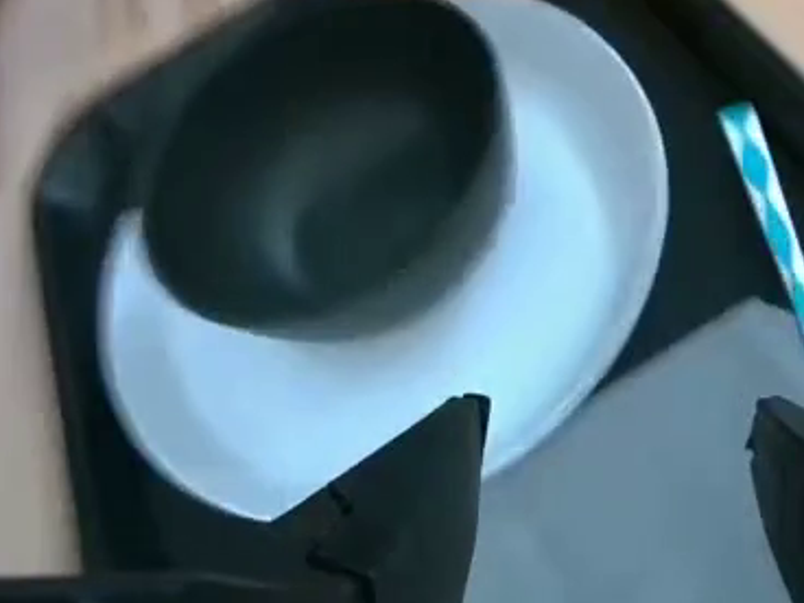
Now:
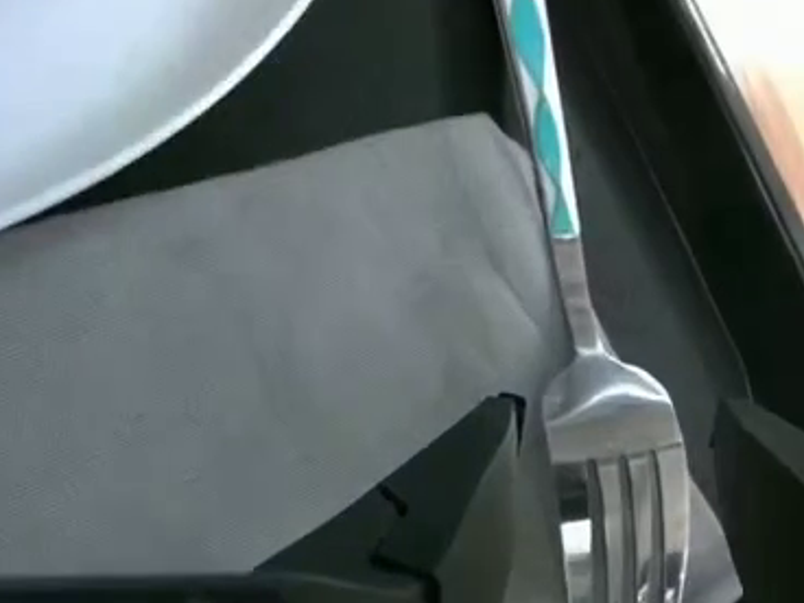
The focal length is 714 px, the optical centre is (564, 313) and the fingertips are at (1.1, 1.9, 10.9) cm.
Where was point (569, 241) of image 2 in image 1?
out of view
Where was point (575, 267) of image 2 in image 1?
out of view
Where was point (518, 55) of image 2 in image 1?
[776, 255]
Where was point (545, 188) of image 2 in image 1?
out of view
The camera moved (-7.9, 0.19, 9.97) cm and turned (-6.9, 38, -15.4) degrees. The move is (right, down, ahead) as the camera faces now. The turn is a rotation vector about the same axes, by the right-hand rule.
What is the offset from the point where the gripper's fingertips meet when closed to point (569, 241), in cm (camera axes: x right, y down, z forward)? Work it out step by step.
Same point in image 1: out of view, so can't triangulate
Depth ≈ 15.5 cm
Right of the camera = (x - centre x) · depth / focal length = (569 - 564) · 15.5 / 714 = 0.1 cm
Down from the camera = (y - centre y) · depth / focal length = (241 - 313) · 15.5 / 714 = -1.6 cm
From the fingertips = (right, down, depth) - fingertips = (0.1, -1.6, 15.5) - (1.1, 1.9, 10.9) = (-1.0, -3.5, 4.6) cm
Between the fingers? no
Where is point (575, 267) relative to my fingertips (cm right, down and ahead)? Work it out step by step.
Same point in image 1: out of view, so can't triangulate
Depth ≈ 15.4 cm
Right of the camera = (x - centre x) · depth / focal length = (575 - 564) · 15.4 / 714 = 0.2 cm
Down from the camera = (y - centre y) · depth / focal length = (267 - 313) · 15.4 / 714 = -1.0 cm
From the fingertips = (right, down, depth) - fingertips = (0.2, -1.0, 15.4) - (1.1, 1.9, 10.9) = (-0.9, -2.9, 4.5) cm
Between the fingers? no
